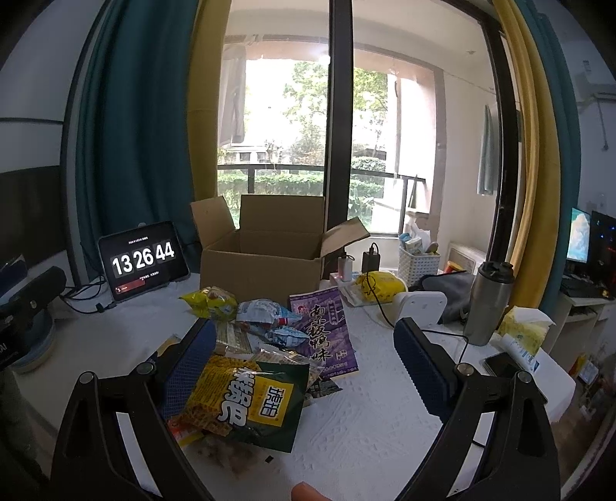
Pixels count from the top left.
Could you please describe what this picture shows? A black two-fingered gripper faces a white table holding a pile of colourful packets, an open cardboard box, a digital clock and a tumbler, with a large window and curtains behind.
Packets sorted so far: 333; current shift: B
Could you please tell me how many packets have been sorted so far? So far, 333 packets have been sorted.
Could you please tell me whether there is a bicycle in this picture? No, there is no bicycle in view.
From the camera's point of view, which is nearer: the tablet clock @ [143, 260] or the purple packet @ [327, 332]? the purple packet
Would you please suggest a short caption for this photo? Assorted packets and an open carton on a white table by a bright window.
